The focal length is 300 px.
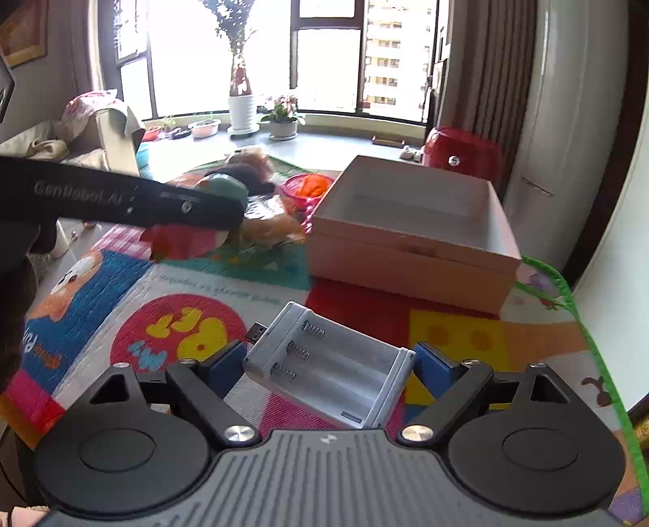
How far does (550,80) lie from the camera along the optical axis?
59.2 centimetres

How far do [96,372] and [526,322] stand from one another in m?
0.400

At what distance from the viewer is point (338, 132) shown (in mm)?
2743

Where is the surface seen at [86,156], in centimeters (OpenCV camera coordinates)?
(-125.4, -60.3, 109.9)

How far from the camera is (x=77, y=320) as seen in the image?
0.752ft

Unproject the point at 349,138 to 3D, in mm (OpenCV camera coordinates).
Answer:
(189, -1255, 2628)

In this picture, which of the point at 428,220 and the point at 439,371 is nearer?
the point at 439,371

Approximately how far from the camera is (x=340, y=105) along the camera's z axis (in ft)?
8.924

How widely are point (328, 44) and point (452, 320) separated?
3032mm

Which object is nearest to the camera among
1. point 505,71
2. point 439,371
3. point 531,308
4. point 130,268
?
point 439,371

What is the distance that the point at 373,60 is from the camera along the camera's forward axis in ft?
7.639

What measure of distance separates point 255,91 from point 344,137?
3.372 ft

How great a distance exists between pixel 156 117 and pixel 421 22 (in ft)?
10.796

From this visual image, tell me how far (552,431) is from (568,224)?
108.9cm

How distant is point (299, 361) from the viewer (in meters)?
0.115

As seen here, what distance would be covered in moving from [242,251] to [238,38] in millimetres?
2930

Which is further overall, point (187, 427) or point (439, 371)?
point (439, 371)

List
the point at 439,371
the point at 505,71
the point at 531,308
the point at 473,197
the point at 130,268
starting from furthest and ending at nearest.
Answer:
the point at 505,71 > the point at 473,197 > the point at 130,268 > the point at 531,308 > the point at 439,371

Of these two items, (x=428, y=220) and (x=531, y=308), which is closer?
(x=531, y=308)

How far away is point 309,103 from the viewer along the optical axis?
2.774m

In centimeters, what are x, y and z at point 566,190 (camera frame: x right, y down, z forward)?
(75.8, -26.3, 72.0)

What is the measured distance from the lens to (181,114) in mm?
3020

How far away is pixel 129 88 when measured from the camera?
2.830 metres
